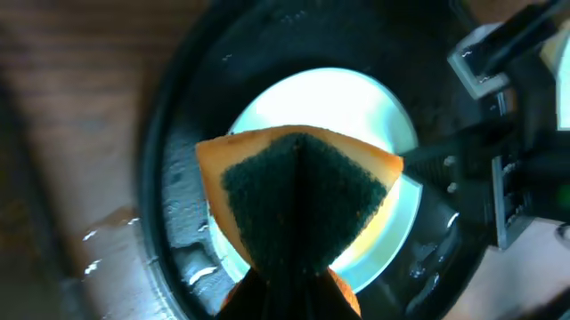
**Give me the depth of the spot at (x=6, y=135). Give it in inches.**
6.2 inches

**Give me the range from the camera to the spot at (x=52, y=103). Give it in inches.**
6.5 inches

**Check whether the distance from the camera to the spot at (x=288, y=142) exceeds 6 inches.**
No

